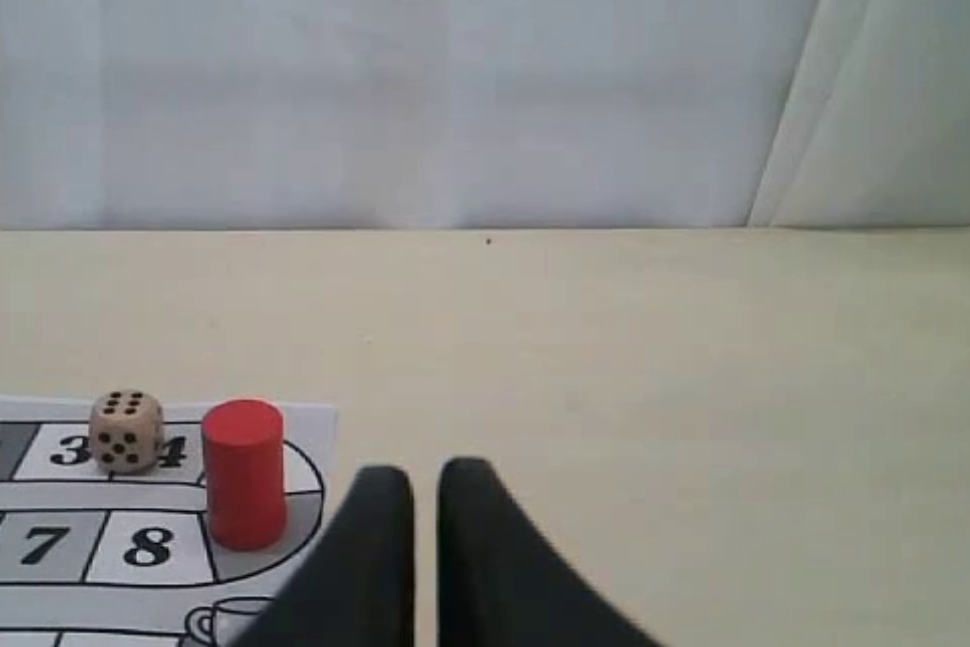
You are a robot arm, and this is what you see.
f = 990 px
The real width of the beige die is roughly 32 mm.
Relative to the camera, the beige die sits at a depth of 455 mm.
